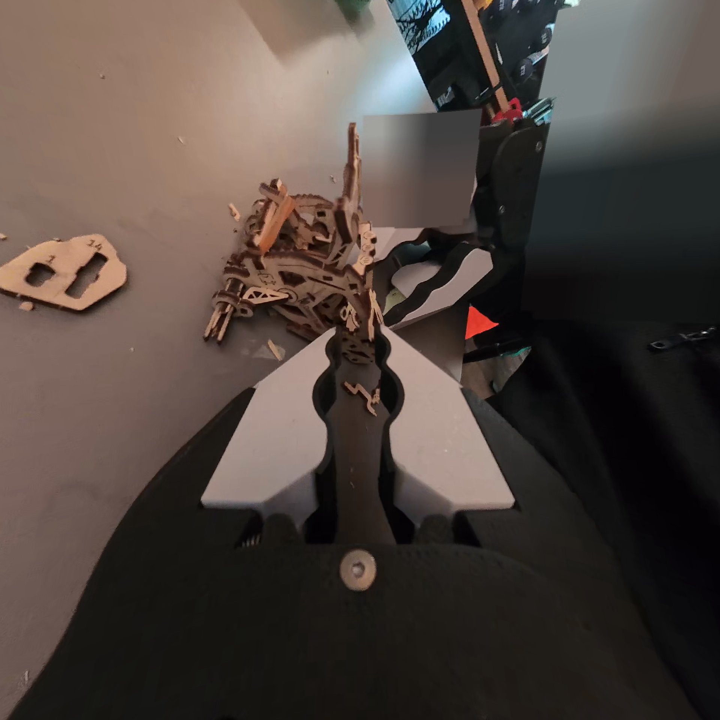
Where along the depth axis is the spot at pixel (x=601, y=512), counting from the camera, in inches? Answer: 6.3 in
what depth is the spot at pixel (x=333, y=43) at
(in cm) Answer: 30.1 cm
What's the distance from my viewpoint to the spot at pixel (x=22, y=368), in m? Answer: 0.084 m
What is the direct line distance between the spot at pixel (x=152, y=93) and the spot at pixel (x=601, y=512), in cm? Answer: 30.1 cm
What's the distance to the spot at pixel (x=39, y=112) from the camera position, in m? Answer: 0.102 m
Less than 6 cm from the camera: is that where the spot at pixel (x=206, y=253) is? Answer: no
